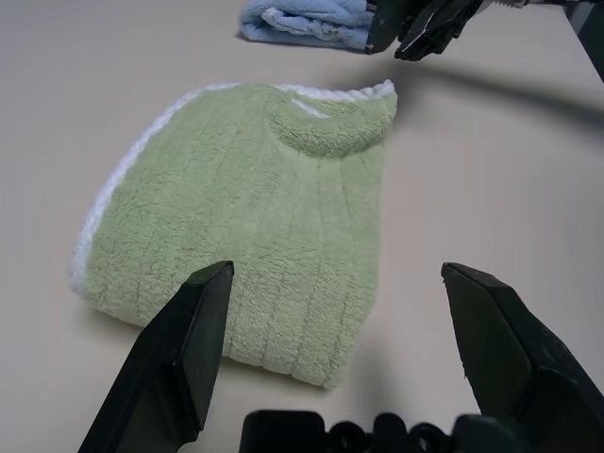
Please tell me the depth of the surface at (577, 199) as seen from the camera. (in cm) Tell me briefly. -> The depth is 25.4 centimetres.
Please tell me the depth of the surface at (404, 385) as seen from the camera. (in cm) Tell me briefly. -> The depth is 16.4 centimetres.
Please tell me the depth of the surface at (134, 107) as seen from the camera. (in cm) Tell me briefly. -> The depth is 30.8 centimetres.
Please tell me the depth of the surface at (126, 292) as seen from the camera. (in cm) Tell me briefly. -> The depth is 14.9 centimetres.
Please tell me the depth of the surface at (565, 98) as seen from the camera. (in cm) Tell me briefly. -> The depth is 35.4 centimetres.
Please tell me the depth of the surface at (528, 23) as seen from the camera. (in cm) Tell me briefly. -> The depth is 48.7 centimetres.
